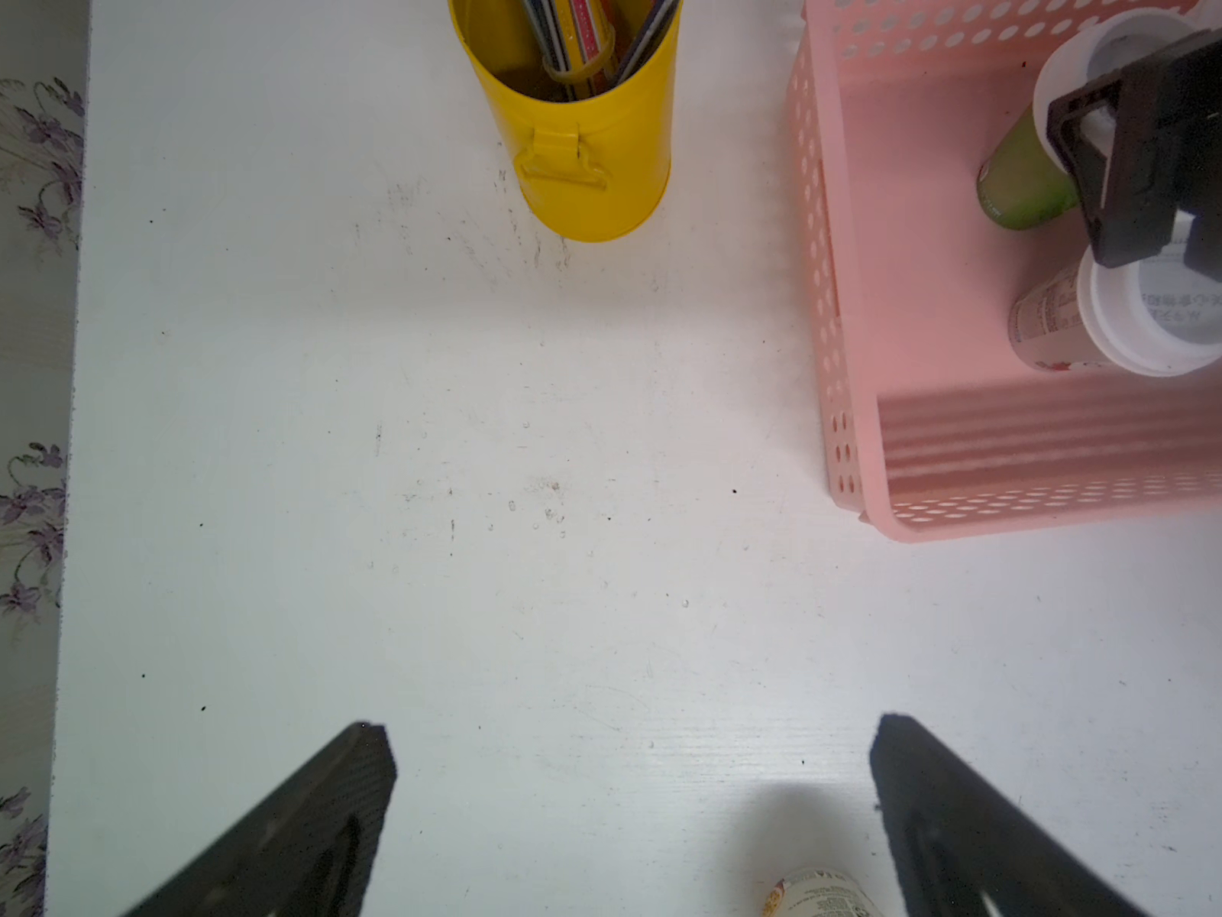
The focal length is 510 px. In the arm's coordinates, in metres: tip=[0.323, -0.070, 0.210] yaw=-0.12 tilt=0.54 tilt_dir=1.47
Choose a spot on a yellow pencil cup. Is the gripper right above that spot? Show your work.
Yellow pencil cup: pixel (593, 147)
Going straight down, the gripper lands at: (639, 572)
Offset right in the picture: about -0.017 m
Offset up in the picture: about 0.177 m
Picture right, in the arm's axes = (cos(yaw), sin(yaw)) = (cos(-0.12), sin(-0.12)) = (0.993, -0.120)
Picture up, in the arm's axes = (-sin(yaw), cos(yaw)) = (0.120, 0.993)
Move = offset right * picture right + offset up * picture up = -0.017 * (0.993, -0.120) + 0.177 * (0.120, 0.993) = (0.004, 0.178) m
New position = tip + move = (0.323, -0.070) + (0.004, 0.178) = (0.327, 0.108) m
Length of the move = sqrt(0.004^2 + 0.178^2) = 0.178 m
Lined up (within 0.02 m)? 0.178 >= 0.02, so no
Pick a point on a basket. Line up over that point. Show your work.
Basket: pixel (971, 444)
Going straight down, the gripper lands at: (639, 572)
Offset right in the picture: about 0.189 m
Offset up in the picture: about 0.067 m
Picture right, in the arm's axes = (cos(yaw), sin(yaw)) = (cos(-0.12), sin(-0.12)) = (0.993, -0.120)
Picture up, in the arm's axes = (-sin(yaw), cos(yaw)) = (0.120, 0.993)
Move = offset right * picture right + offset up * picture up = 0.189 * (0.993, -0.120) + 0.067 * (0.120, 0.993) = (0.196, 0.044) m
New position = tip + move = (0.323, -0.070) + (0.196, 0.044) = (0.519, -0.026) m
Length of the move = sqrt(0.196^2 + 0.044^2) = 0.201 m
Lined up before moving (within 0.02 m)? 0.201 >= 0.02, so no
